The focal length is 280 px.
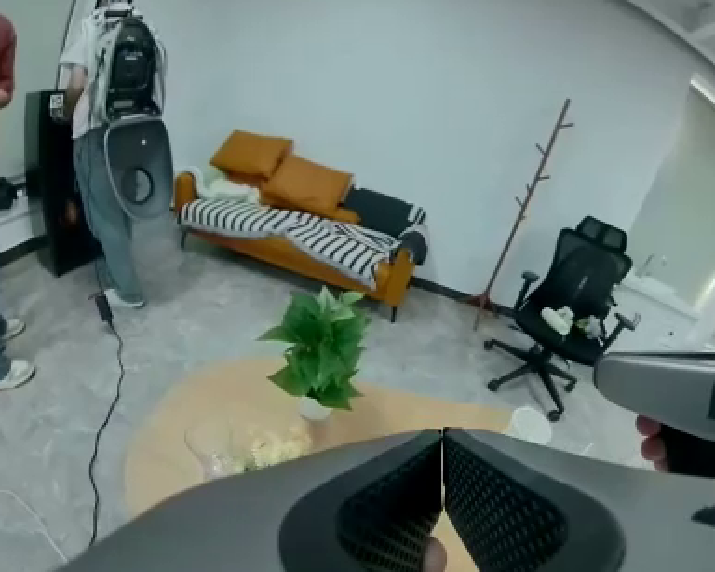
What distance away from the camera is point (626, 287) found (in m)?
1.233

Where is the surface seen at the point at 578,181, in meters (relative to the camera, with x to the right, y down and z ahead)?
(1.464, -0.757, 1.470)

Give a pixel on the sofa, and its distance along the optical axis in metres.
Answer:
[296, 228], 1.737 metres

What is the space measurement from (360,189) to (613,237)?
5.727 feet

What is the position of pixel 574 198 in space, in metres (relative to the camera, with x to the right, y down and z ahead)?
(1.466, -0.645, 1.521)

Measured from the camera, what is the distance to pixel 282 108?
196.8 centimetres

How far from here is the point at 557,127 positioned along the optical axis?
1311mm

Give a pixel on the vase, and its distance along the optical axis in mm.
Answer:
[529, 422], 388 mm

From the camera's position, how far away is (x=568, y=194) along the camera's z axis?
152.9 cm

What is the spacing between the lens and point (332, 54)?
1.718m

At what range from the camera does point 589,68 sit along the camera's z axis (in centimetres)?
116.0

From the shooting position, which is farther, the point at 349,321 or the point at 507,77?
the point at 507,77

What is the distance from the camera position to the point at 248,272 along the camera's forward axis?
191.4 centimetres

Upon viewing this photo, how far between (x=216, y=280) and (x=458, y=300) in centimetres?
171.4

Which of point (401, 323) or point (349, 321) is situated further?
point (401, 323)

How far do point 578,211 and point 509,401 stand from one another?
1.425m

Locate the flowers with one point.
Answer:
(252, 449)

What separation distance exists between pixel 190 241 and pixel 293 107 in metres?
1.229

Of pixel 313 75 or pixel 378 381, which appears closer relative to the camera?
pixel 378 381

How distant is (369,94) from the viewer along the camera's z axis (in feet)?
5.749
